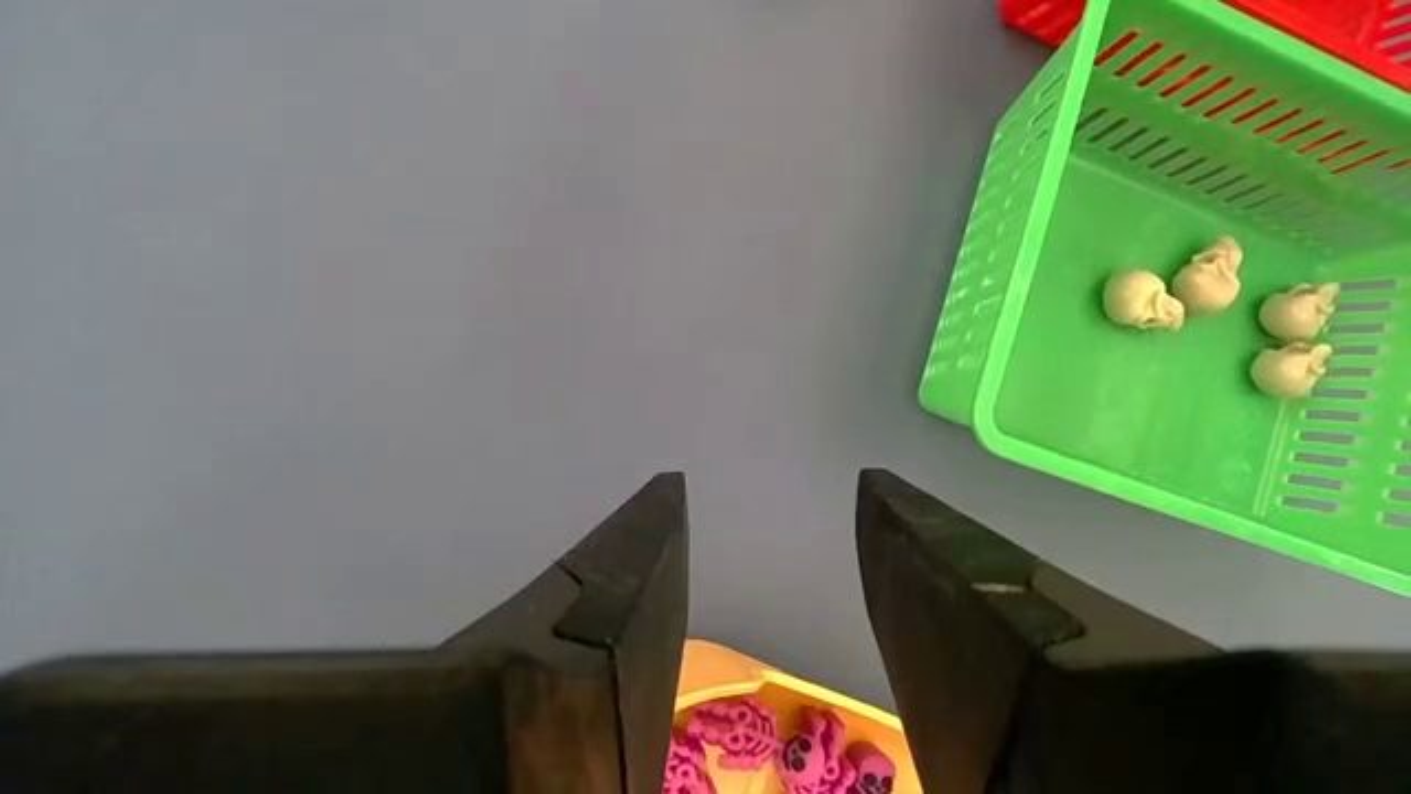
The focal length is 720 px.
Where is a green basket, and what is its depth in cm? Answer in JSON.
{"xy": [1193, 131], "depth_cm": 19.2}
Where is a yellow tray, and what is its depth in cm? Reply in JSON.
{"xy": [722, 673], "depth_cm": 15.7}
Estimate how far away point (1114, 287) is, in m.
0.207
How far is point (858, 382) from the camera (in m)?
0.203
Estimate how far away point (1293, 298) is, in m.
0.214
